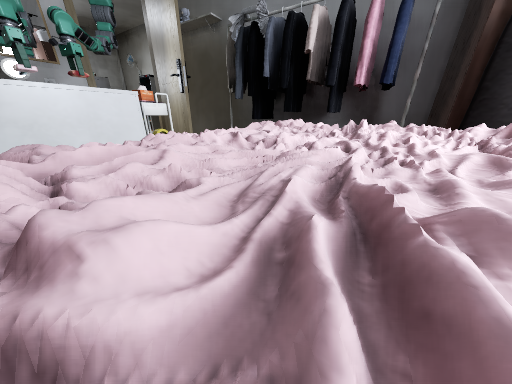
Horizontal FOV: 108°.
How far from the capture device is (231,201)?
23.2 cm

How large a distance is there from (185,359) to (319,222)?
94 mm

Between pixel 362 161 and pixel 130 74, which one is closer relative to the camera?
pixel 362 161

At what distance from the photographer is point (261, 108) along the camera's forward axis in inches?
80.22

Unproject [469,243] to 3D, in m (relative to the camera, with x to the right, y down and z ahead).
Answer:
(0.130, 0.031, 0.113)

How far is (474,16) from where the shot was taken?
3.707 ft

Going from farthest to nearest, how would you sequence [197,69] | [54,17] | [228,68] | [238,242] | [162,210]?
[197,69], [228,68], [54,17], [162,210], [238,242]

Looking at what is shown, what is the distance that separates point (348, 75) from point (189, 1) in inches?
95.91

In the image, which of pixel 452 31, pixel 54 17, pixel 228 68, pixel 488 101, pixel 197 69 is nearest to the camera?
pixel 54 17

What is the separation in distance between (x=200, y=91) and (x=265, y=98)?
1436 millimetres

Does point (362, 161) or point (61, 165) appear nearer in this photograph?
point (61, 165)

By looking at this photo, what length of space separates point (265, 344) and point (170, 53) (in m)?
3.20

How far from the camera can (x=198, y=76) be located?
2855mm

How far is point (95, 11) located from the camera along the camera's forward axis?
1.31 m

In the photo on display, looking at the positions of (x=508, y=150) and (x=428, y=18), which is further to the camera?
(x=428, y=18)

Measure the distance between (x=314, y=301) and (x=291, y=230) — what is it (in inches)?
3.20

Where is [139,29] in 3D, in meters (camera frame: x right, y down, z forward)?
(-3.167, -4.417, 5.038)

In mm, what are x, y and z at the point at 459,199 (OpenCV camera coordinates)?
(262, 10, 239)

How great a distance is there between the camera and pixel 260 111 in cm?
203.5

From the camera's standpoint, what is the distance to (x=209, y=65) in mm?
2685

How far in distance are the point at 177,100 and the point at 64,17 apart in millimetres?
1763

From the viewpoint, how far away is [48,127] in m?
0.84

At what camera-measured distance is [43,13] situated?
185.7 centimetres
